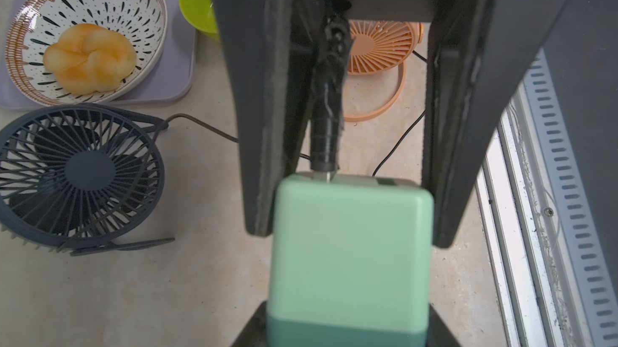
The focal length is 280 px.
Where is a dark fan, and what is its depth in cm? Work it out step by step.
Location: (71, 167)
Edge pixels: (70, 105), (79, 254)
Span in the image = sqrt((79 - 70)**2 + (254 - 105)**2) = 149 px
Actual span ~ 12.8 cm
Depth = focal length * actual span / span in the image = 280 * 12.8 / 149 = 24.1 cm
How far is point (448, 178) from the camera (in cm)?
6.5
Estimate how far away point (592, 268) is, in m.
0.316
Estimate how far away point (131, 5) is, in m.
0.395
